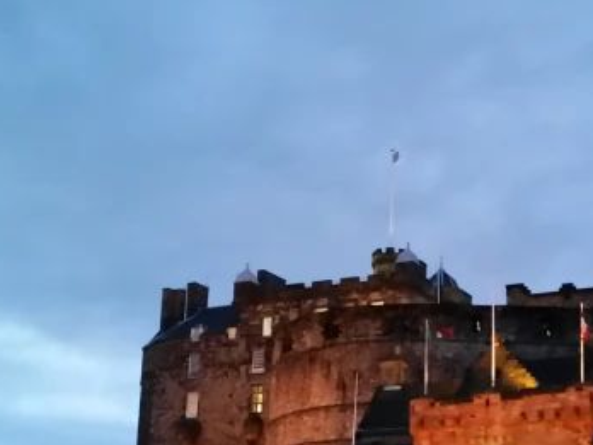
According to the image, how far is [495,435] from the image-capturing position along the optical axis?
1010 inches

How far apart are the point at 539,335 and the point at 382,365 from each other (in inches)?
223

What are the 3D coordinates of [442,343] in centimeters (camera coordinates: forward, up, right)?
(3745, -431, 517)

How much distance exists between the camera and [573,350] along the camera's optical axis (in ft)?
118

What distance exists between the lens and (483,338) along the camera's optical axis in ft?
123

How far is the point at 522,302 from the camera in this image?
47.7 meters

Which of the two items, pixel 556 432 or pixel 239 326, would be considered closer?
pixel 556 432

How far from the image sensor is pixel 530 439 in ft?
82.6

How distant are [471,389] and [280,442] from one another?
402 inches

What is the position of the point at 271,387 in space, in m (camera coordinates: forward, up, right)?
(41.96, -6.52, -0.96)

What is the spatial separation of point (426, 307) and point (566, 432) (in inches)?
532

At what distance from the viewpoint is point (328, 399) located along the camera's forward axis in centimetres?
3817

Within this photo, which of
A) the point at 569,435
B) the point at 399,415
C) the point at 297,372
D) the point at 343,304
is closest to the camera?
the point at 569,435

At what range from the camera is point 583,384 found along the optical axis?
2477 centimetres

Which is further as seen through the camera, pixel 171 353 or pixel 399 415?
pixel 171 353

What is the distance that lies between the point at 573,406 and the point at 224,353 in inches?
976

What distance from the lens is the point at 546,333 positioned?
121ft

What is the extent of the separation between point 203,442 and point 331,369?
1005cm

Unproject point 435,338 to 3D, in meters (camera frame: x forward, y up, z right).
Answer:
(37.49, -4.13, 4.93)

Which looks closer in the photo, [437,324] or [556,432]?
[556,432]

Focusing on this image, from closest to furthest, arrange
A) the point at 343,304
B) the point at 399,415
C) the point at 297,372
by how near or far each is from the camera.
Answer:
1. the point at 399,415
2. the point at 297,372
3. the point at 343,304

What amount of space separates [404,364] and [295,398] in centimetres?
505

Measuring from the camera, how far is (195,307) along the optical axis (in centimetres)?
5427
